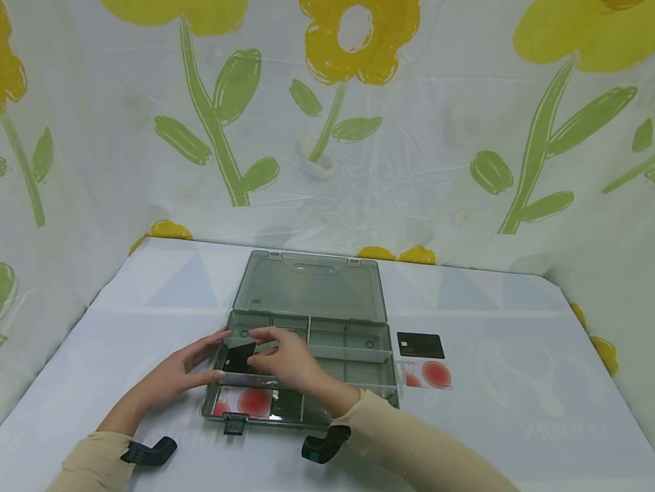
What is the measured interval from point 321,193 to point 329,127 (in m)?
0.152

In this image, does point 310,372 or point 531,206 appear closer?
point 310,372

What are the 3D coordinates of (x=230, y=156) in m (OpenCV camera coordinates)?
(-0.194, -0.198, 0.625)

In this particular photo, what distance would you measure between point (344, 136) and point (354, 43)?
15.7 centimetres

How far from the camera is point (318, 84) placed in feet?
1.757

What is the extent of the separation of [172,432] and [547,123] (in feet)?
2.684

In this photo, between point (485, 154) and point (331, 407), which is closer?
point (331, 407)

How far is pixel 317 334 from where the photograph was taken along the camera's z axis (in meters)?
0.624

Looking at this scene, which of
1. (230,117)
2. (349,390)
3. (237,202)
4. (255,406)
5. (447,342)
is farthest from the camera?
(237,202)

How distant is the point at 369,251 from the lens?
2.543ft

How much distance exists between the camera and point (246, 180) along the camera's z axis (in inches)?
26.30

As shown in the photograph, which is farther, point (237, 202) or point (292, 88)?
point (237, 202)

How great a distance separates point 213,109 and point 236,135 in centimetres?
6.1

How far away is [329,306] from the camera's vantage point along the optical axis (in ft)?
2.120

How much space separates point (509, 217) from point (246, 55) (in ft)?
2.014

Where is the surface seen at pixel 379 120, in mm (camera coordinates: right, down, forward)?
(91, -247, 573)

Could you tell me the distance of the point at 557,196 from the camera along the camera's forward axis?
0.666 metres

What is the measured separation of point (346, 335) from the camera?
62.1 cm

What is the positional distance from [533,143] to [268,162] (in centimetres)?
49.1

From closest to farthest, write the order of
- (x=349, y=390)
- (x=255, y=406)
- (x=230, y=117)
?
(x=349, y=390)
(x=255, y=406)
(x=230, y=117)

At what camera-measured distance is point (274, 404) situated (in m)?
0.513

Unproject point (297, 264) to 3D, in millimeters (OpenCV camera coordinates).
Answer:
(-71, 47, 742)

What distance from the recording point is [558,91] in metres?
0.535
